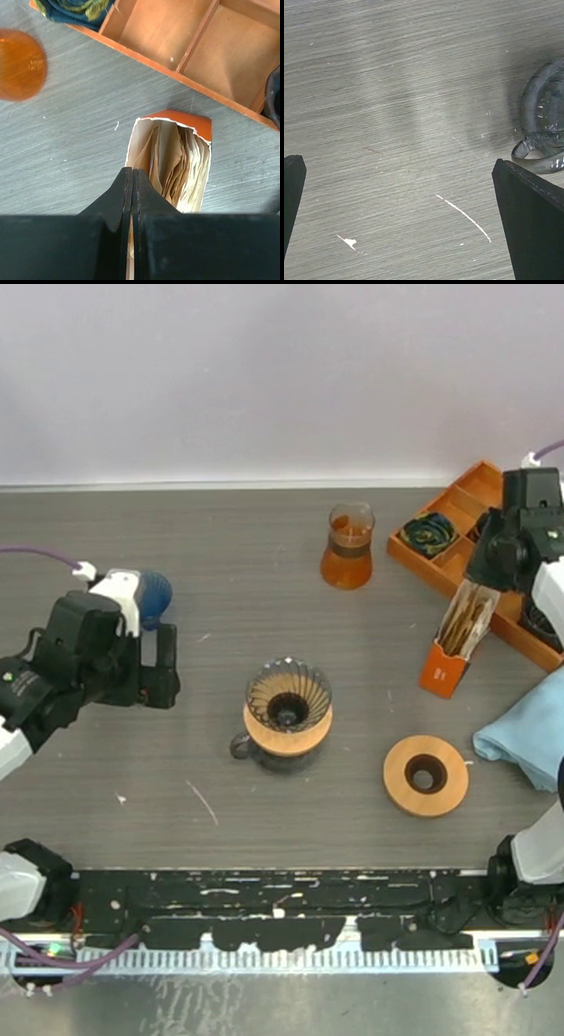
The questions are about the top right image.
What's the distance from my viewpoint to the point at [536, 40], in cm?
32.0 centimetres.

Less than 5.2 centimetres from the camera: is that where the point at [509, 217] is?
No.

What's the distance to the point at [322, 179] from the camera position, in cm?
30.2 centimetres.

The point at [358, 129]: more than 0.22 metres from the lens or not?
Yes.

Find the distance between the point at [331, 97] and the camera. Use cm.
29.2 centimetres.

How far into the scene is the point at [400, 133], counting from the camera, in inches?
12.2 inches.

